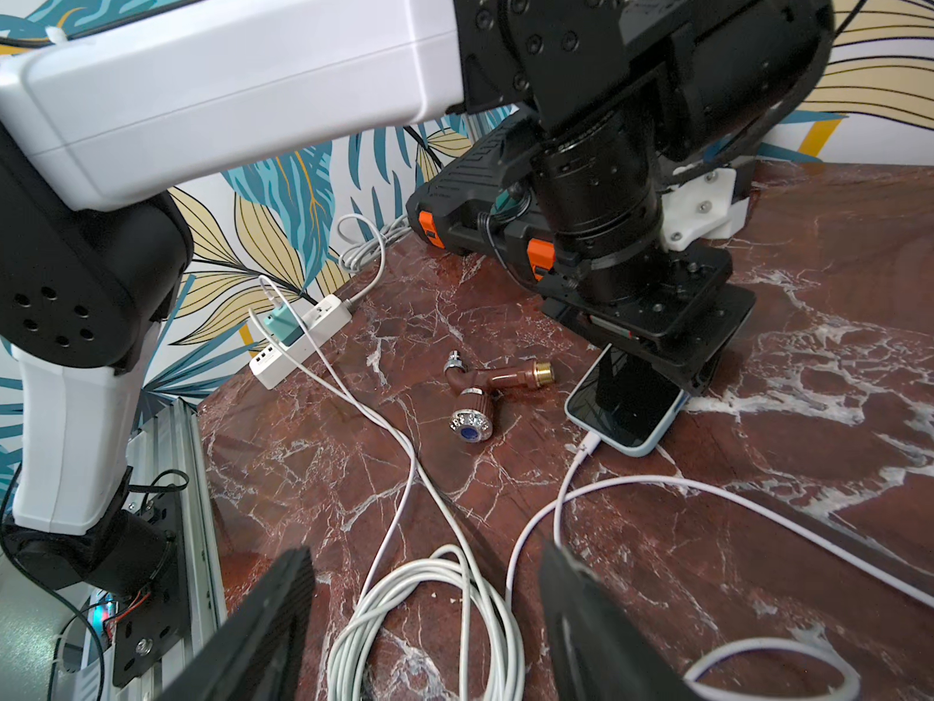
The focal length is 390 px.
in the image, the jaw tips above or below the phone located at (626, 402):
Below.
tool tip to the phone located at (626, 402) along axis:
192 millimetres.
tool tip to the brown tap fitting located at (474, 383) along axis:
260 millimetres.
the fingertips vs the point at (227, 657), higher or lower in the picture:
Higher.
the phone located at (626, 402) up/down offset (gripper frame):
85 millimetres down.
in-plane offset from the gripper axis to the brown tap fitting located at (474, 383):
46 millimetres to the right; 111 millimetres down.
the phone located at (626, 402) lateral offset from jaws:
154 millimetres to the right.
